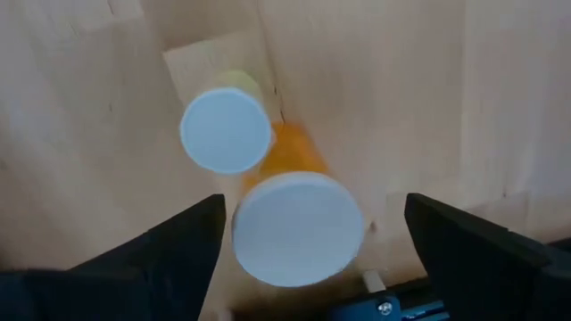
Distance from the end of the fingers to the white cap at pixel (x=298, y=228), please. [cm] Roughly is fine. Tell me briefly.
The white cap at pixel (x=298, y=228) sits 2 cm from the gripper's fingertips.

